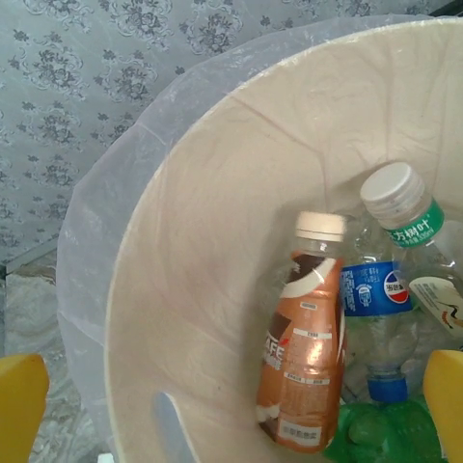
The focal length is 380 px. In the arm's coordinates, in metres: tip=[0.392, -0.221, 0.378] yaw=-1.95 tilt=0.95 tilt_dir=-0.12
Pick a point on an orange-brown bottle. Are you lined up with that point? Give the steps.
Orange-brown bottle: at (297, 407)
Spot straight below the gripper: (332, 401)
Gap right in the image ≈ -0.022 m
Gap up in the image ≈ -0.003 m
Image right, in the arm's axes = (cos(yaw), sin(yaw)) = (cos(-1.95), sin(-1.95)) = (-0.370, -0.929)
Image up, in the arm's axes = (-sin(yaw), cos(yaw)) = (0.929, -0.370)
Move = gap right * image right + gap up * image up = -0.022 * (-0.370, -0.929) + (-0.003) * (0.929, -0.370) = (0.005, 0.022) m
Goal = tip + move = (0.392, -0.221) + (0.005, 0.022) = (0.397, -0.199) m
Length of the move = sqrt(0.005^2 + 0.022^2) = 0.023 m
Lined up (within 0.02 m)? 0.023 >= 0.02, so no
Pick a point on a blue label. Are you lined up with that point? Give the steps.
Blue label: at (372, 291)
Spot straight below the gripper: (332, 401)
Gap right in the image ≈ 0.037 m
Gap up in the image ≈ 0.082 m
Image right, in the arm's axes = (cos(yaw), sin(yaw)) = (cos(-1.95), sin(-1.95)) = (-0.370, -0.929)
Image up, in the arm's axes = (-sin(yaw), cos(yaw)) = (0.929, -0.370)
Move = gap right * image right + gap up * image up = 0.037 * (-0.370, -0.929) + 0.082 * (0.929, -0.370) = (0.062, -0.065) m
Goal = tip + move = (0.392, -0.221) + (0.062, -0.065) = (0.454, -0.286) m
Length of the move = sqrt(0.062^2 + (-0.065)^2) = 0.090 m
Lined up (within 0.02 m)? 0.090 >= 0.02, so no
